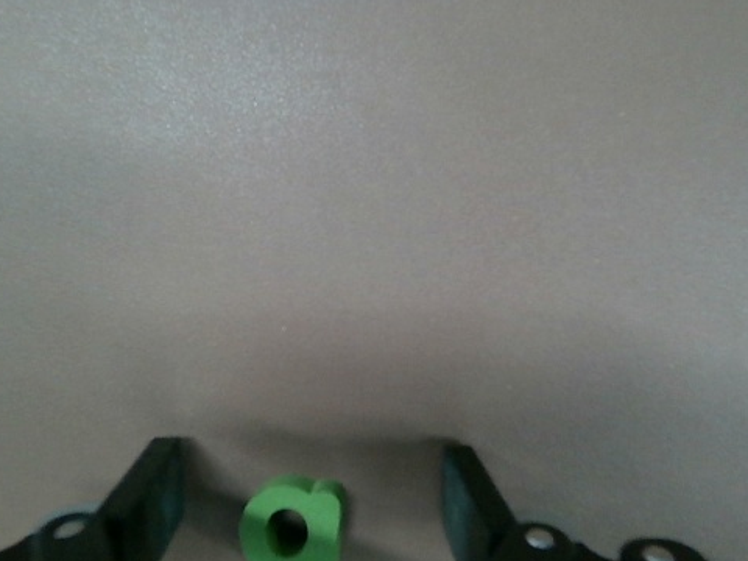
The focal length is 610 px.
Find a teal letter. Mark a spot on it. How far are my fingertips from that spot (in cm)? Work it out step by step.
Where the fingertips would meet: at (316, 468), depth ≈ 16.4 cm
Teal letter: at (292, 522), depth ≈ 15.3 cm
Ahead = object depth - fingertip depth = 15.3 - 16.4 = -1.1 cm
Right of the fingertips ≈ -0.6 cm
Down from the fingertips ≈ 1.0 cm
Total distance = √(ahead² + right² + down²) = √((-1.1)² + (-0.6)² + 1.0²) = 1.6 cm
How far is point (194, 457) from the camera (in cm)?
15.6
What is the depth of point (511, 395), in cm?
15.1
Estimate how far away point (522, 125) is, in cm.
15.1
